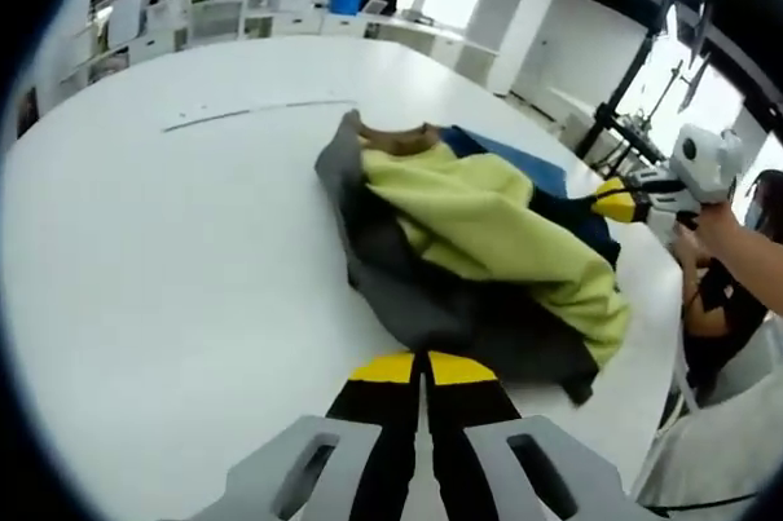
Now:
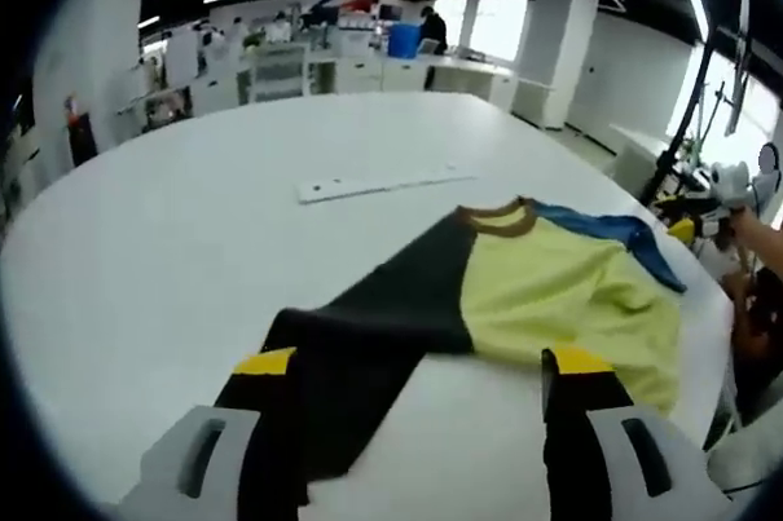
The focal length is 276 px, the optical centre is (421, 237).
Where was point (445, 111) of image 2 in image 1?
[357, 51]
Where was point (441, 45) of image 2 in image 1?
[390, 7]
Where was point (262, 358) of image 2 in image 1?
moved
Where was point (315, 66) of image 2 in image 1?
[254, 23]
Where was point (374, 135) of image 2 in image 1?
[265, 68]
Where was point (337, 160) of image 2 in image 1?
[215, 91]
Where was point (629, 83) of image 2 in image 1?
[582, 59]
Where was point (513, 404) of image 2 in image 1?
[311, 358]
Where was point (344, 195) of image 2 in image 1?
[204, 119]
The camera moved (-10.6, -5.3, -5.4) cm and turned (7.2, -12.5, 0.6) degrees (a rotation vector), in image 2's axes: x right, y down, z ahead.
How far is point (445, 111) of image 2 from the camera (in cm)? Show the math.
Match in image 1: (357, 51)
Lens distortion: too large to triangulate
Depth by eye ≈ 74.4 cm
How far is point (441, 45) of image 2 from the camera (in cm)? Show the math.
Match in image 1: (390, 7)
Lens distortion: too large to triangulate
Depth by eye ≈ 353.7 cm
